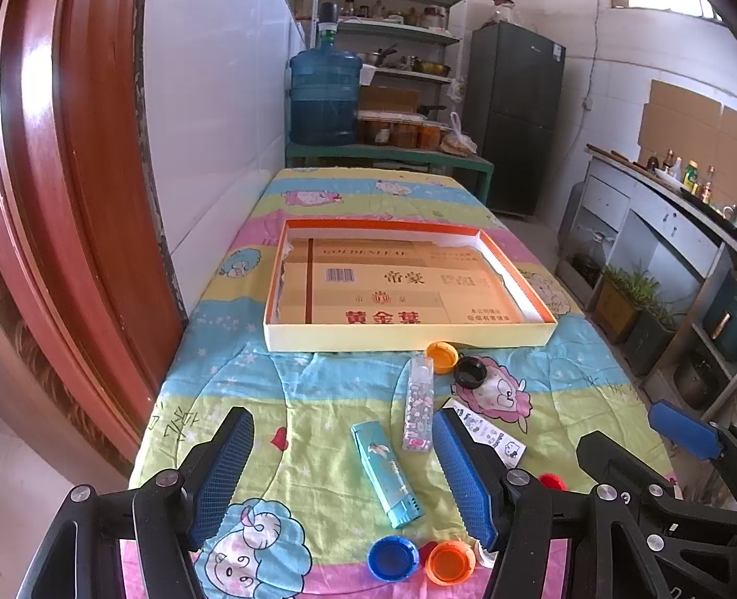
Operator: Do you think the point at [622, 377] or the point at [466, 420] is closer to the camera?
Robot: the point at [466, 420]
Operator: the depth at the point at [534, 244]?
Robot: Around 193.9cm.
Operator: Depth reading at the dark fridge?
Robot: It's 178.3cm away.
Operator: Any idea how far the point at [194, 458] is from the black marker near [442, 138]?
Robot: I'd need a view that shows the black marker, and this one doesn't.
